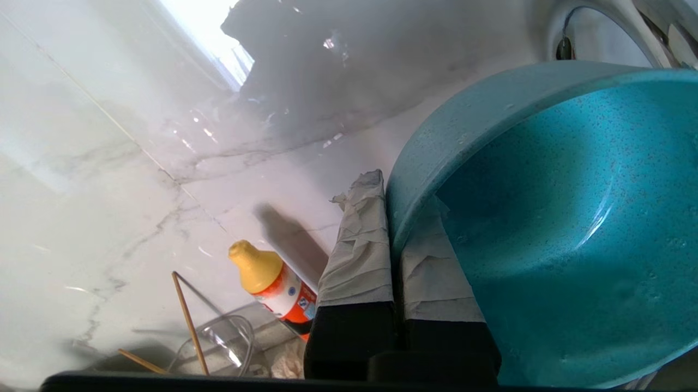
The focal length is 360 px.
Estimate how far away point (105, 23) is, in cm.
30.8
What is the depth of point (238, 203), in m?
0.433
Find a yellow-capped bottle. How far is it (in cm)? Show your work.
Location: (272, 288)
Endpoints: (259, 302), (291, 270)
Span in pixels = √((291 - 259)² + (302 - 270)²) = 45 px
Physical span ≈ 4.9 cm
Distance = focal length · physical span / span in pixels = 360 · 4.9 / 45 = 39.2 cm
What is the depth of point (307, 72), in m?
0.349
